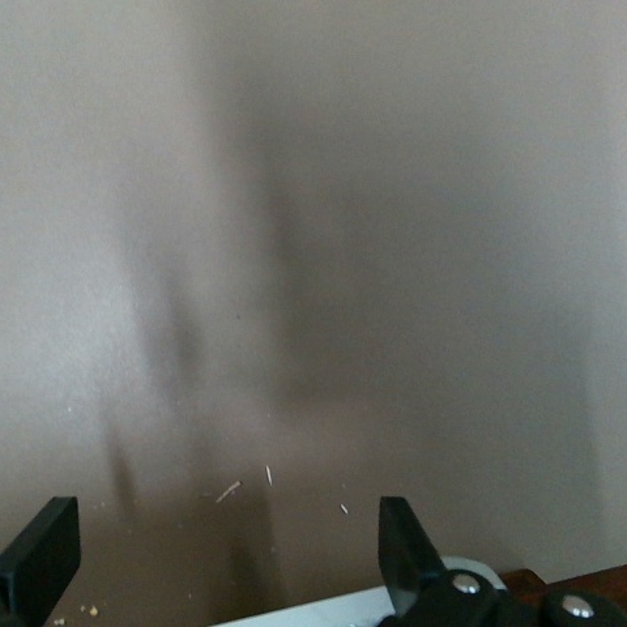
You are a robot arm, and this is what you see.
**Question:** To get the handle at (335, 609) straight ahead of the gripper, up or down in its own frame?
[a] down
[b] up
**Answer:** a

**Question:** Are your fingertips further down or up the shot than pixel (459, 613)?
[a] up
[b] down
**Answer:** a

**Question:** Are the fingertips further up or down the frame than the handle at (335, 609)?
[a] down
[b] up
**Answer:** b

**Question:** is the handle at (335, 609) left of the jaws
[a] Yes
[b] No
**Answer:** b

